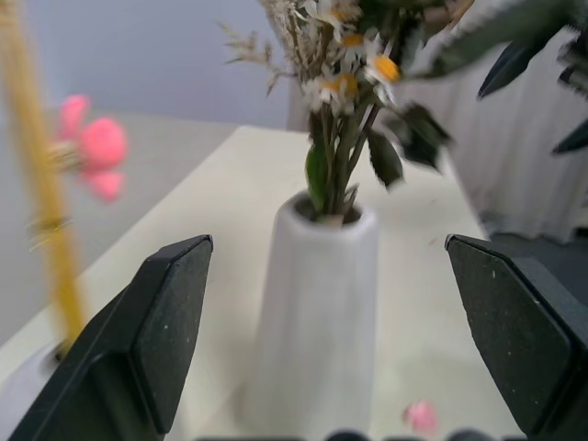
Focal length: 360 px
Out of the spot at pixel [210, 354] and the spot at pixel [7, 70], the one further from the camera is the spot at pixel [210, 354].
When the spot at pixel [286, 407] and the spot at pixel [353, 54] are compared by distance to the camera, the closer is the spot at pixel [353, 54].
The vector from the spot at pixel [305, 280] to the spot at pixel [327, 156] has a length of 2 inches.
Looking through the camera, the spot at pixel [351, 321] is about 7 inches away.
The segment joining the spot at pixel [7, 70] and the spot at pixel [351, 321] has a length of 7 inches.
The picture puts the spot at pixel [305, 280] at a depth of 6 inches.
The picture puts the spot at pixel [327, 156] at a depth of 6 inches.
